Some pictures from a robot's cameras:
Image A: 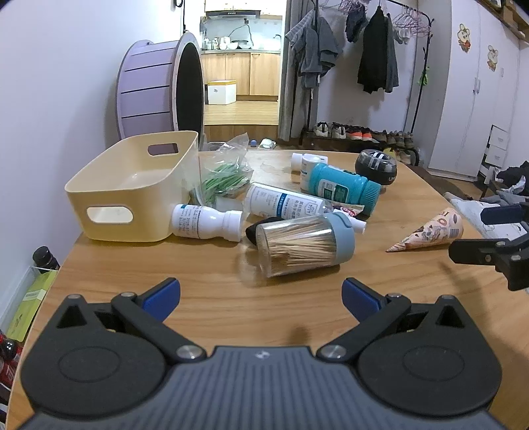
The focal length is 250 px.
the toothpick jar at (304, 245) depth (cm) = 20.5
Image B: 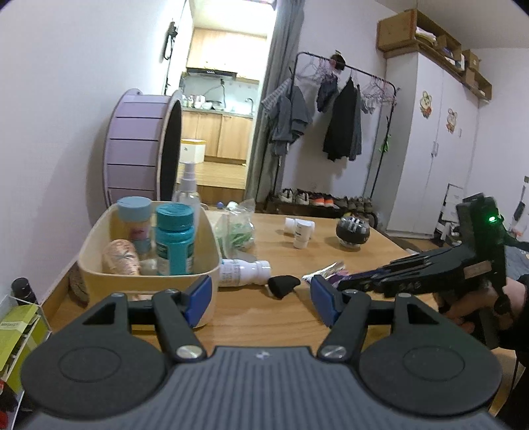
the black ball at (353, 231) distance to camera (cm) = 45.9
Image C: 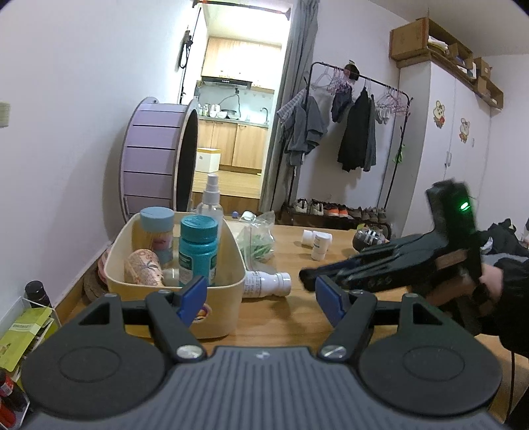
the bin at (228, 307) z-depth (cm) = 21.5
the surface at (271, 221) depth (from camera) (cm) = 42.1
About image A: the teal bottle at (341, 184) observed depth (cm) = 30.0
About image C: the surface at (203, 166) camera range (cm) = 327.4
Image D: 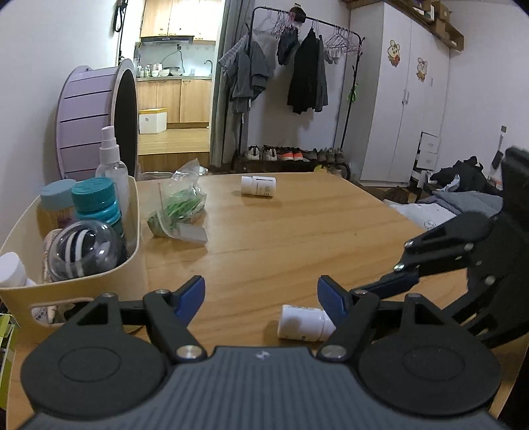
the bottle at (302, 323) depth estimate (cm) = 17.1
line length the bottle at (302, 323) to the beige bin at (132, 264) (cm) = 12.8
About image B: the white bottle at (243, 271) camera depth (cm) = 29.5
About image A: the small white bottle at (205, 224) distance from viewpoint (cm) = 23.5
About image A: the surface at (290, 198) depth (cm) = 26.4
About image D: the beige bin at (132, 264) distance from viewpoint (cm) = 14.5
